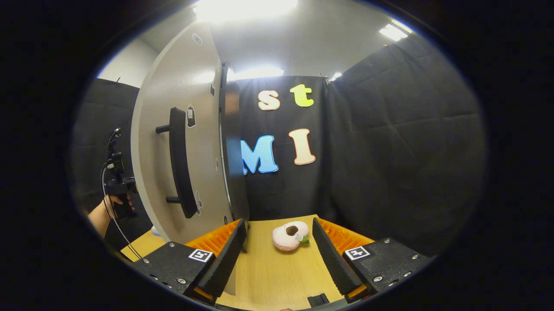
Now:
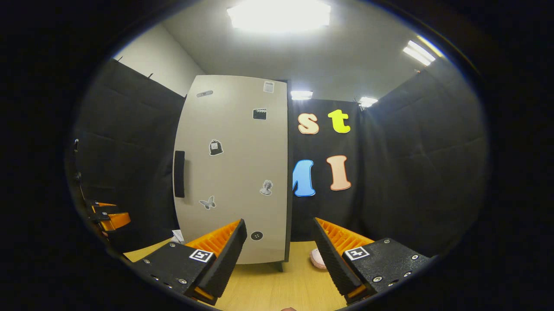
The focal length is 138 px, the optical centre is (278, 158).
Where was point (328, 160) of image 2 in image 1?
[290, 134]
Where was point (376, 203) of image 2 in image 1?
[344, 176]
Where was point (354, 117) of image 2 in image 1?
[318, 91]
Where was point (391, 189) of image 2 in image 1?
[358, 163]
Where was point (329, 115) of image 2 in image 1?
[291, 90]
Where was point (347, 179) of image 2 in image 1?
[311, 152]
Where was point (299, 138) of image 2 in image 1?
[259, 114]
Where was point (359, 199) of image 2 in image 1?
[326, 173]
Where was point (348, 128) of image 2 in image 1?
[311, 101]
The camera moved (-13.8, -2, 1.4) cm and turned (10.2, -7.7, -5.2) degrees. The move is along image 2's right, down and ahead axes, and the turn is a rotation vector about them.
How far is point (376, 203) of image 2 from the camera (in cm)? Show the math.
In image 1: (344, 176)
Lens distortion: too large to triangulate
Depth by eye ≈ 69.2 cm
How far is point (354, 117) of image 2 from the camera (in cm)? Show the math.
In image 1: (318, 91)
Lens distortion: too large to triangulate
Depth by eye ≈ 104.0 cm
